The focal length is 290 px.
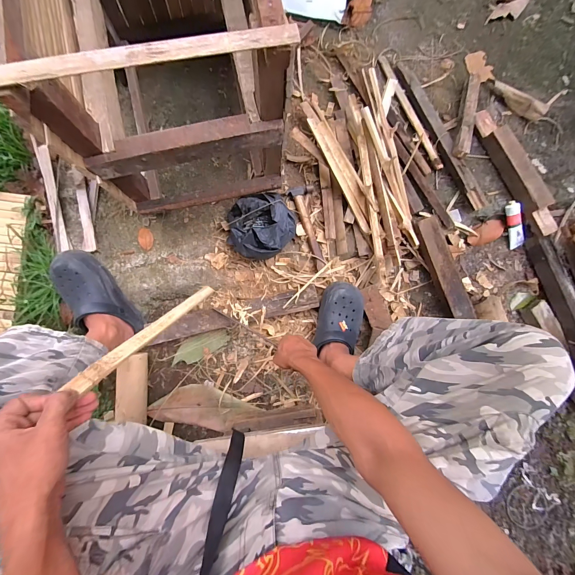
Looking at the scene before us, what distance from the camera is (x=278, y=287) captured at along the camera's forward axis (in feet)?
2.682

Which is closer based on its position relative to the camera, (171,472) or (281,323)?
(171,472)

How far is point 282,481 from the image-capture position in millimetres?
431

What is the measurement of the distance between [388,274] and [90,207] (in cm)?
82.9

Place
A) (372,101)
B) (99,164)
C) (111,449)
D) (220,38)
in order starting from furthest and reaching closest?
(372,101) > (99,164) > (111,449) > (220,38)

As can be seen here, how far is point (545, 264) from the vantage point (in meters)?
0.835

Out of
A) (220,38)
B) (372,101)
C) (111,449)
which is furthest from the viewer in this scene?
(372,101)

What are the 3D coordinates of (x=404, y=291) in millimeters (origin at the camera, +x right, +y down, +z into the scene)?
(335, 11, 838)

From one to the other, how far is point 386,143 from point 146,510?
86.6 cm

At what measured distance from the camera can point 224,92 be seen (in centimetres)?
84.1

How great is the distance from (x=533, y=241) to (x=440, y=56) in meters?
0.622

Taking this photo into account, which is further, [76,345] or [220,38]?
[76,345]

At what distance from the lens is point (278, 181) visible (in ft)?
2.427

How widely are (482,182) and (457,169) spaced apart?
0.106 metres

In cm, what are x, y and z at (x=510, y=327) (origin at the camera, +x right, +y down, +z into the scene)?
(31.2, 5.6, 41.1)

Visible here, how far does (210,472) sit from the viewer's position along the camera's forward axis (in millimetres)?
417

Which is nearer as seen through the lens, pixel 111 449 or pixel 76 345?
pixel 111 449

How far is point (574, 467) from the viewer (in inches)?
33.43

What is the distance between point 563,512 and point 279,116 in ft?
4.238

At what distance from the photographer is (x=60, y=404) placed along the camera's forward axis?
0.967ft

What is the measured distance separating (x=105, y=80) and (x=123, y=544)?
2.388 feet

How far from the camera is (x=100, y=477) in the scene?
0.353 metres

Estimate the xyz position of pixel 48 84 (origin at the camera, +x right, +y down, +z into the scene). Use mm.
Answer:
(-327, -277, 400)
